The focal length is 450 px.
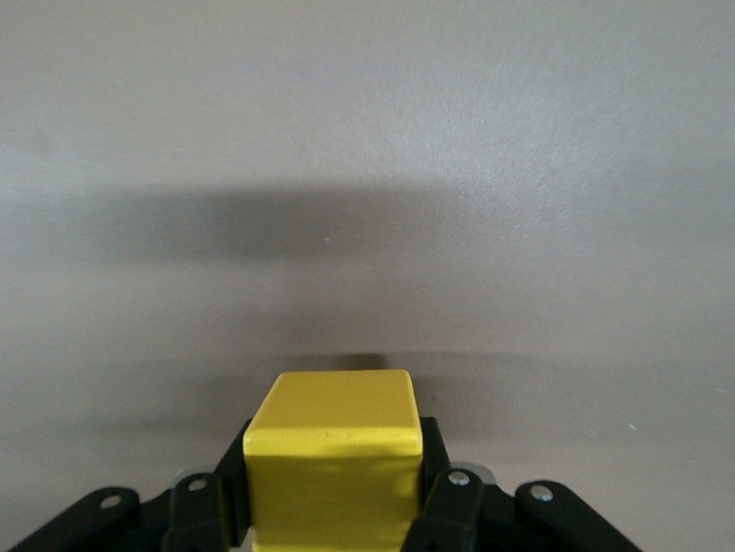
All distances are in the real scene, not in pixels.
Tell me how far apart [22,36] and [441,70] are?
0.163 metres

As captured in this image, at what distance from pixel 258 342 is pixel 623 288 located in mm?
152

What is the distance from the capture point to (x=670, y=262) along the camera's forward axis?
0.175 meters

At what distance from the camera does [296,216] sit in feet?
0.590

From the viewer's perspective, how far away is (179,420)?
201 millimetres

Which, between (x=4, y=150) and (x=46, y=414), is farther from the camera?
(x=46, y=414)

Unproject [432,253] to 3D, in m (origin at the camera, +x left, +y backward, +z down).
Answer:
(-0.025, -0.180, -0.010)

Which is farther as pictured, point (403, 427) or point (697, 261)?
point (697, 261)

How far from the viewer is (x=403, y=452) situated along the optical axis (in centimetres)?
11.9

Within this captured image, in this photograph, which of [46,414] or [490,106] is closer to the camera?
[490,106]

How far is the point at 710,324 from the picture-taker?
0.179 meters

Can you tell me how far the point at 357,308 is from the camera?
18.6 centimetres

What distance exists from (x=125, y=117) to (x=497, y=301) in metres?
0.167

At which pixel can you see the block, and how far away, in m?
(333, 467), 0.121 m

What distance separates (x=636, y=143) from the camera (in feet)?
0.547

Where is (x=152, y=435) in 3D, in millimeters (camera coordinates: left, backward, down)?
(101, -204, 73)

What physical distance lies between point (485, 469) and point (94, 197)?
202 mm

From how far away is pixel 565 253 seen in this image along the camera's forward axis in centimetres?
17.7
